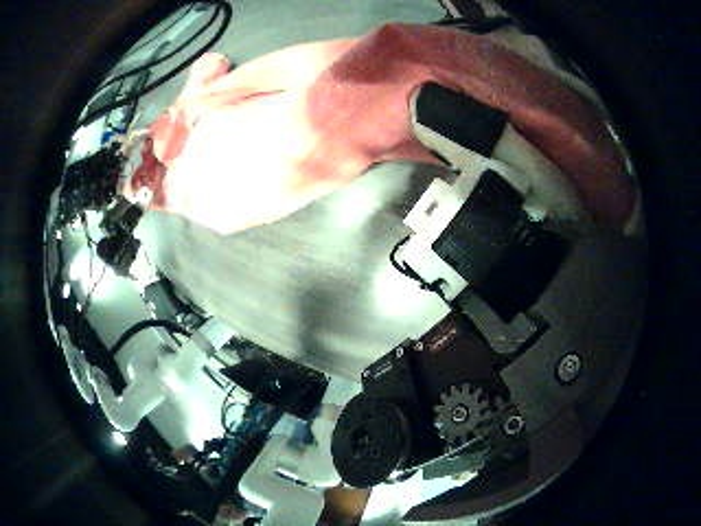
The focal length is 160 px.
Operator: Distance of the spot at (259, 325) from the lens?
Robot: 29.3 centimetres
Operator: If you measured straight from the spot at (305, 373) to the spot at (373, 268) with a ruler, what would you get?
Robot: 51.3 centimetres
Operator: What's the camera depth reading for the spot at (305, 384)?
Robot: 44.8 centimetres
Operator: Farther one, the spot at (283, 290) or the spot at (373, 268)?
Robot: The spot at (283, 290)
